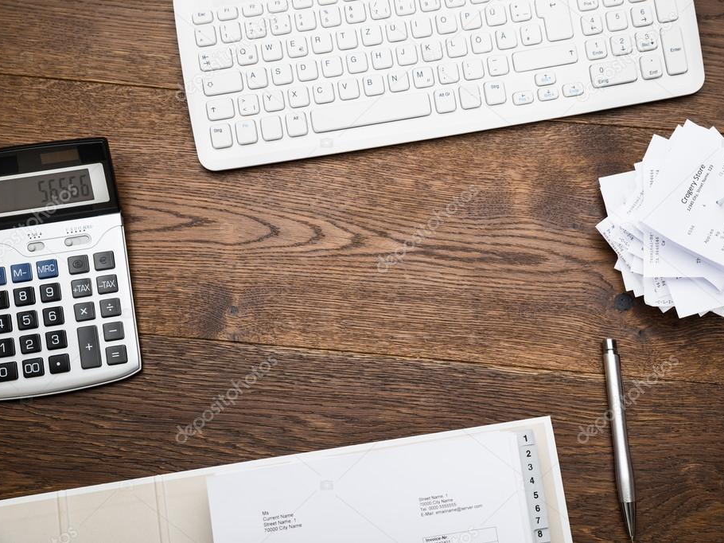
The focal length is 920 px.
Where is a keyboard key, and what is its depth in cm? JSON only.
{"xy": [371, 111], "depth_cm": 69.0}
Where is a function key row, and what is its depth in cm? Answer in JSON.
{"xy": [47, 268], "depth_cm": 67.5}
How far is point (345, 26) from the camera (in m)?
0.694
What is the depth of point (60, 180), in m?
0.682
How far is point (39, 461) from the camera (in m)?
0.681
